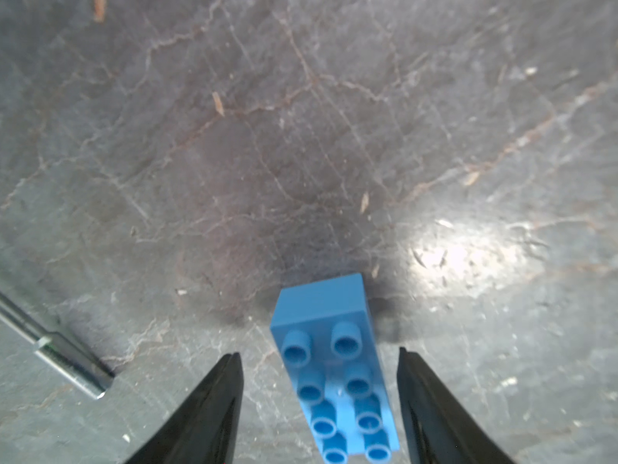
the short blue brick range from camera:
80 mm
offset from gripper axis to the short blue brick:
2 mm right, then 27 mm up
